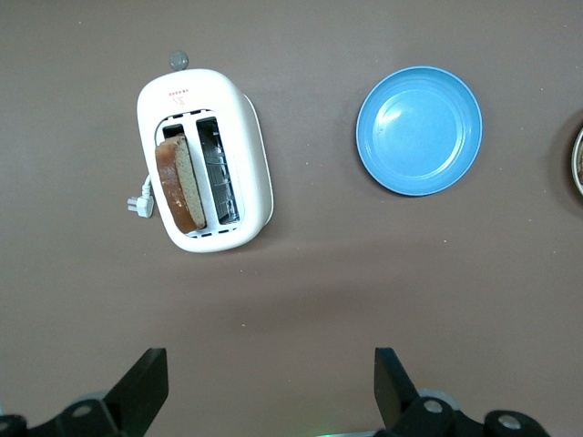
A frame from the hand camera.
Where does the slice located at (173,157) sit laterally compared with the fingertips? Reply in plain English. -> I need to move sideways to line up with the slice located at (173,157), and the move is 11.5 centimeters to the left.
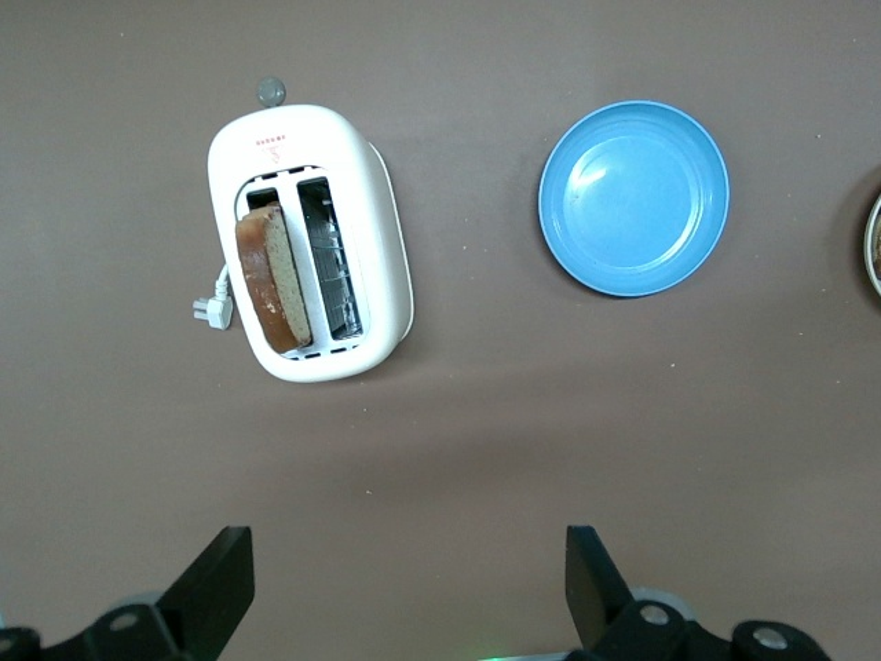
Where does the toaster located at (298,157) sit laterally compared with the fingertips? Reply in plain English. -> I need to move sideways to line up with the toaster located at (298,157), and the move is 10.4 centimeters to the left.
